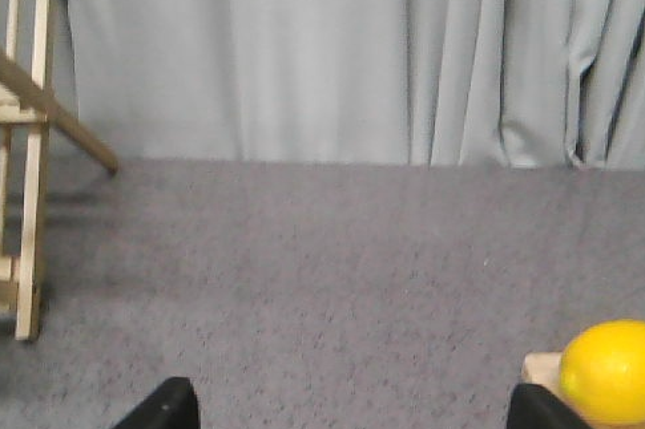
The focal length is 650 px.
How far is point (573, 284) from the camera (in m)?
0.598
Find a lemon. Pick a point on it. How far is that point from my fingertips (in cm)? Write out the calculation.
Where the fingertips would meet: at (355, 426), depth ≈ 11.6 cm
Lemon: at (624, 369), depth ≈ 40.7 cm
Ahead = object depth − fingertip depth = 40.7 − 11.6 = 29.1 cm
Right of the fingertips ≈ 16.5 cm
Down from the fingertips ≈ 4.7 cm
Distance = √(ahead² + right² + down²) = √(29.1² + 16.5² + 4.7²) = 33.8 cm
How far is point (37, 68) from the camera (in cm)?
54.4
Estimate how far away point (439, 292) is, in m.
0.582
